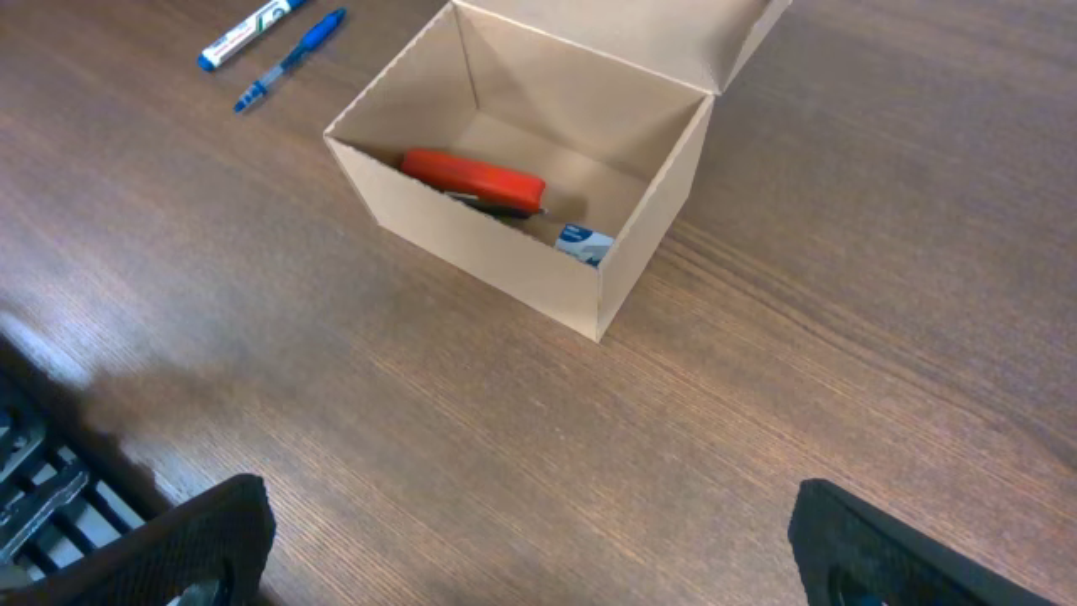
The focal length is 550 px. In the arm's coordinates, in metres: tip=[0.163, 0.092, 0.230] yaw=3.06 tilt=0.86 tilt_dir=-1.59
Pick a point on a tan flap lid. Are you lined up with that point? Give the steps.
Tan flap lid: at (690, 39)
Spot straight below the gripper: (568, 538)
Gap right in the image ≈ 0.084 m
Gap up in the image ≈ 0.283 m
Image right, in the arm's axes = (cos(yaw), sin(yaw)) = (cos(3.06), sin(3.06)) = (-0.997, 0.082)
Image up, in the arm's axes = (-sin(yaw), cos(yaw)) = (-0.082, -0.997)
Move = gap right · image right + gap up · image up = 0.084 · (-0.997, 0.082) + 0.283 · (-0.082, -0.997) = (-0.107, -0.275) m
New position = tip + move = (0.163, 0.092) + (-0.107, -0.275) = (0.056, -0.183) m
Length of the move = √((-0.107)² + (-0.275)²) = 0.295 m
Lined up (within 0.02 m)? 0.295 ≥ 0.02, so no
